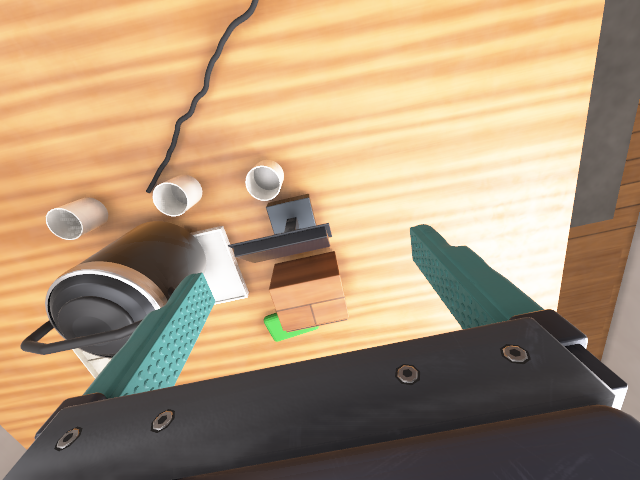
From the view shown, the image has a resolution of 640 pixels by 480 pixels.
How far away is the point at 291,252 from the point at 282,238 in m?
0.069

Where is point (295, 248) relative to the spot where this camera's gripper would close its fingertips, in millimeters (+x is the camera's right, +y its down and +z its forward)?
(-35, 0, 324)

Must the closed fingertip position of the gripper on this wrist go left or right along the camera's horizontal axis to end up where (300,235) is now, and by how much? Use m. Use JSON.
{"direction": "left", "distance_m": 0.024}

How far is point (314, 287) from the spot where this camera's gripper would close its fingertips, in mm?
477

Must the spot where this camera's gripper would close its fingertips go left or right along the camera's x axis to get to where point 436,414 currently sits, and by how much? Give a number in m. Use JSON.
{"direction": "right", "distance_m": 0.026}

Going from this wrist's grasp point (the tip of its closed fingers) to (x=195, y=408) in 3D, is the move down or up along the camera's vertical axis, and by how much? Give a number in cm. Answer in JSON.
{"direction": "down", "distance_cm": 2.1}

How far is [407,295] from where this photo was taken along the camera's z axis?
30.90 inches

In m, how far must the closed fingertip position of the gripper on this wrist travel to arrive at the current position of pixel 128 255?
0.472

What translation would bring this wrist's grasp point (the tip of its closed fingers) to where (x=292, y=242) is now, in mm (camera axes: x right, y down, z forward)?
(-37, -10, 287)

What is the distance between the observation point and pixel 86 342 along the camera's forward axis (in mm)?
418

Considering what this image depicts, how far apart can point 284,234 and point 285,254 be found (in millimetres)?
81

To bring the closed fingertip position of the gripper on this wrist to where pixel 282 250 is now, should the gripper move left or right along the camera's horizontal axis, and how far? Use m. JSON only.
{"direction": "left", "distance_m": 0.056}

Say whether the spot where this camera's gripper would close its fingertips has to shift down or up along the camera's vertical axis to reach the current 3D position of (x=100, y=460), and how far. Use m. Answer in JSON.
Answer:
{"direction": "down", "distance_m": 0.027}

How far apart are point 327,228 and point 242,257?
0.480 feet

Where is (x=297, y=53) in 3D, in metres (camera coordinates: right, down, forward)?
(-0.044, -0.361, 0.545)

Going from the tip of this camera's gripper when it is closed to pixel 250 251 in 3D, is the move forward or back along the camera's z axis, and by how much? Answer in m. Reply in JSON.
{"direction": "forward", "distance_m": 0.290}

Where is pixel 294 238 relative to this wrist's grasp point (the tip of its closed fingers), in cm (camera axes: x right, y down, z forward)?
(-3.4, -1.6, 28.8)

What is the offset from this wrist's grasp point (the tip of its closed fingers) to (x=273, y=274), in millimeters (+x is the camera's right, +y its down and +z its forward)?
(-105, 69, 524)

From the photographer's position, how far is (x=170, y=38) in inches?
20.76

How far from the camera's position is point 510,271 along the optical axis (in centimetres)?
76.7
